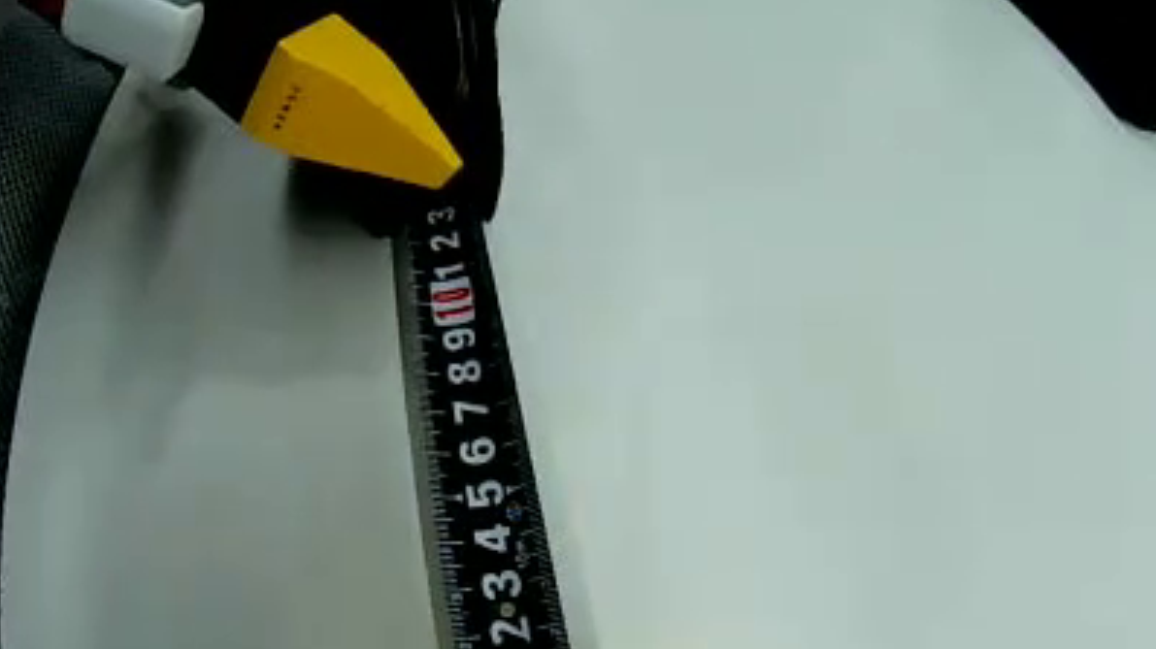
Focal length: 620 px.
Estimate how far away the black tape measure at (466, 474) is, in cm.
12.8
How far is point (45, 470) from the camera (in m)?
0.144
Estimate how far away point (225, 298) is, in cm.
16.5
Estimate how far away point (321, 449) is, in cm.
14.7
